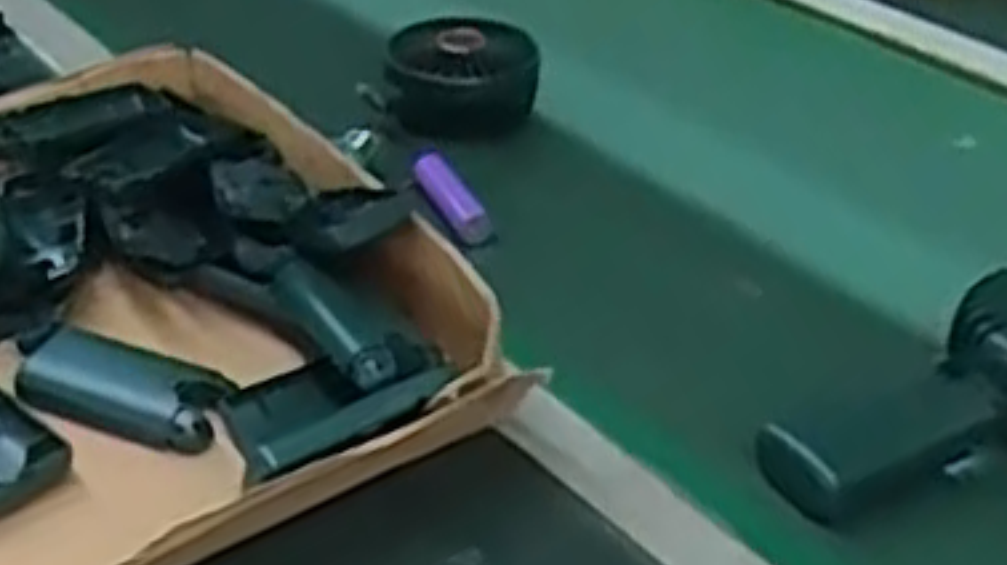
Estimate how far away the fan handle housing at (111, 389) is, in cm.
61.9
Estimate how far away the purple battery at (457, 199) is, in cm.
75.7
